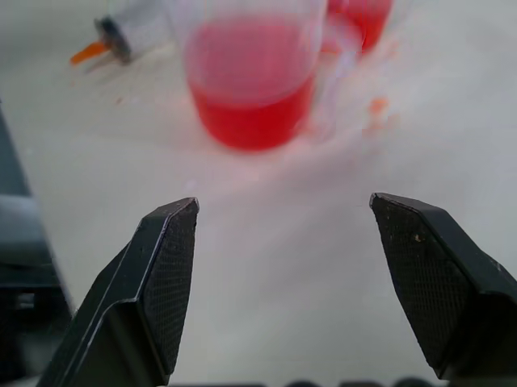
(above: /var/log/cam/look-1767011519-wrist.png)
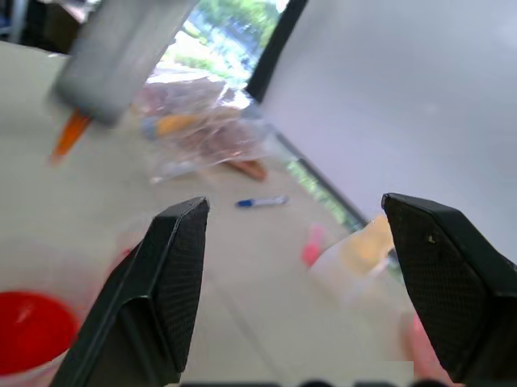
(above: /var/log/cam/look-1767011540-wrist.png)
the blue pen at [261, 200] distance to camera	23.9 inches
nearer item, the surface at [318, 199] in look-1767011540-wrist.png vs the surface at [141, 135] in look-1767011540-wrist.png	the surface at [141, 135] in look-1767011540-wrist.png
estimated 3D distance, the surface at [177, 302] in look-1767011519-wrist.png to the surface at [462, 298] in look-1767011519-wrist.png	2.3 inches
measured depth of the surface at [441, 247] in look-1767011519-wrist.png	2.6 inches
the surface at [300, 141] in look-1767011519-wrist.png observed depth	9.3 inches
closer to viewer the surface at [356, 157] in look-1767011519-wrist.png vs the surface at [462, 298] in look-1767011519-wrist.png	the surface at [462, 298] in look-1767011519-wrist.png
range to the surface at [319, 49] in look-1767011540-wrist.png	31.6 inches
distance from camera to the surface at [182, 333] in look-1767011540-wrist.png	2.8 inches
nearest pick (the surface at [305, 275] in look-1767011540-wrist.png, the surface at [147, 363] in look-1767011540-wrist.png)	the surface at [147, 363] in look-1767011540-wrist.png
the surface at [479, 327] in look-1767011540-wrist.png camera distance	2.4 inches
